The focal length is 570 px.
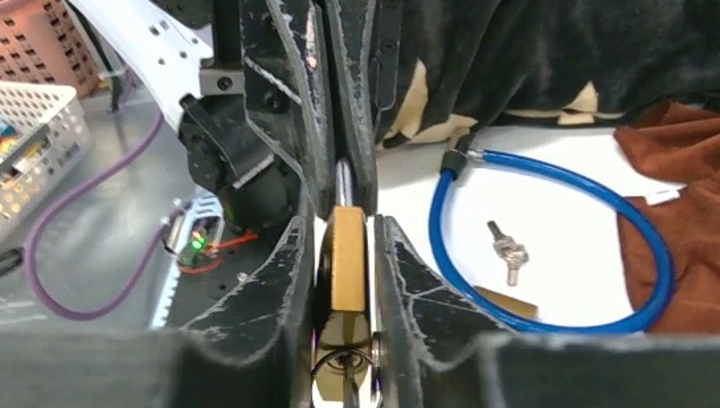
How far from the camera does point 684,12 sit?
0.480 m

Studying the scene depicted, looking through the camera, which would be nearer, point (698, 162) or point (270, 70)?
point (270, 70)

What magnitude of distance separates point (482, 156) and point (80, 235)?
1.380 feet

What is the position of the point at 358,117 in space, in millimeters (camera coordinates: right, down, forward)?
(-1, -25, 163)

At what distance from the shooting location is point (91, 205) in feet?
2.072

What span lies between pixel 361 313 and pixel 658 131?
0.482 meters

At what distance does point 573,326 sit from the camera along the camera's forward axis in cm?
39.6

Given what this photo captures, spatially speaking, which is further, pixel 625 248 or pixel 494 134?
pixel 494 134

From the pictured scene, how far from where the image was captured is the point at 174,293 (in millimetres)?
513

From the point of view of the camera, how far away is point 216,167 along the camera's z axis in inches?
17.92

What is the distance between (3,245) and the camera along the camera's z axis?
601 millimetres

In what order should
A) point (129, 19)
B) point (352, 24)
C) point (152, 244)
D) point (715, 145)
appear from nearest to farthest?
point (352, 24), point (129, 19), point (715, 145), point (152, 244)

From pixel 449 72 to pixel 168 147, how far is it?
0.358 meters

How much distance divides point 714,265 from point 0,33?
815mm

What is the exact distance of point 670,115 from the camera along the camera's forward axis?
0.514 m

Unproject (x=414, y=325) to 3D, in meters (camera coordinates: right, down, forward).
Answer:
(0.007, 0.016, 0.080)

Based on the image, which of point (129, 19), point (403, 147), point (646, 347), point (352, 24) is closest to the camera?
point (646, 347)

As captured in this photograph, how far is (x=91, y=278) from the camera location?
1.799ft

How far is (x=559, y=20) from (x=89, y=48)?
60.3 cm

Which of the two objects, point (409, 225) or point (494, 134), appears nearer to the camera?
point (409, 225)

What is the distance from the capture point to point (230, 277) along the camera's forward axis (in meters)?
0.509

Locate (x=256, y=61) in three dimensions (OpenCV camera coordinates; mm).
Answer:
(-38, -51, 203)

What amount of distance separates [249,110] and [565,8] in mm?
379
